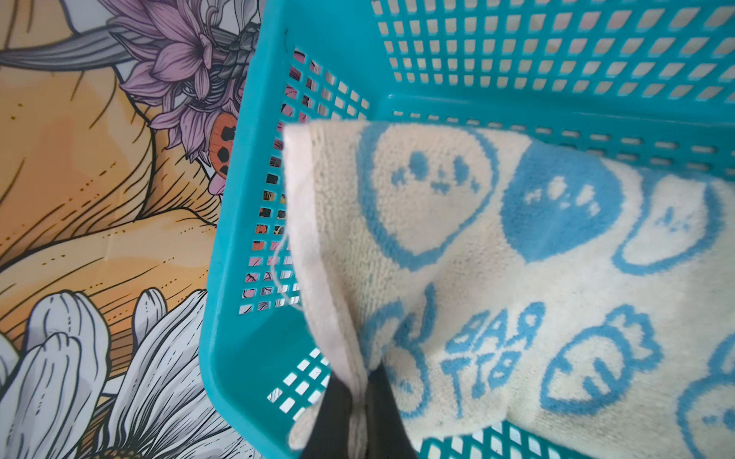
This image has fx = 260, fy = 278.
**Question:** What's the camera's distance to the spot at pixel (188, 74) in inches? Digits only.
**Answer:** 7.7

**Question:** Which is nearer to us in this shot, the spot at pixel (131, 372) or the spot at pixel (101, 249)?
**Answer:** spot at pixel (101, 249)

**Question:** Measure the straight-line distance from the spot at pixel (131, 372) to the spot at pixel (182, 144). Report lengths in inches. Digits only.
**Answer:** 6.6

